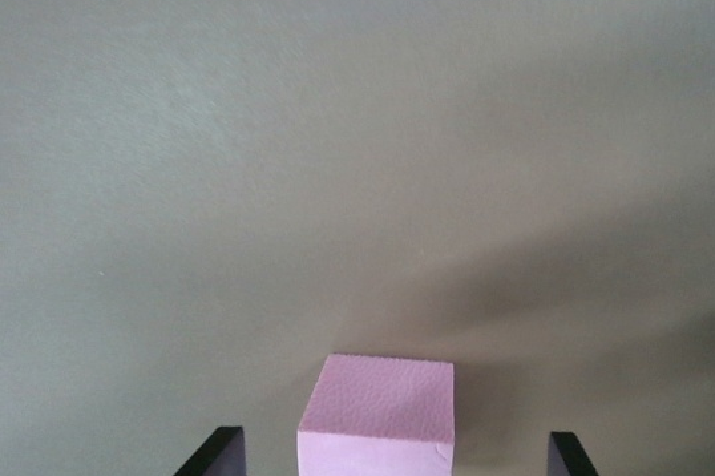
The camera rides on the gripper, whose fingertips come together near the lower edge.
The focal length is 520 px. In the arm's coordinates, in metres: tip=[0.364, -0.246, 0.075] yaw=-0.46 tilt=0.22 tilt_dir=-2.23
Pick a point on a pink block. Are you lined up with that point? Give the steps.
Pink block: at (376, 430)
Going straight down, the gripper lands at: (415, 340)
Gap right in the image ≈ -0.012 m
Gap up in the image ≈ -0.014 m
Image right, in the arm's axes = (cos(yaw), sin(yaw)) = (cos(-0.46), sin(-0.46)) = (0.896, -0.444)
Image up, in the arm's axes = (-sin(yaw), cos(yaw)) = (0.444, 0.896)
Move = gap right × image right + gap up × image up = -0.012 × (0.896, -0.444) + (-0.014) × (0.444, 0.896) = (-0.017, -0.007) m
Target = tip + move = (0.364, -0.246) + (-0.017, -0.007) = (0.347, -0.253) m
Length of the move = √((-0.017)² + (-0.007)²) = 0.018 m
Lined up (within 0.02 m)? 0.018 < 0.02, so yes
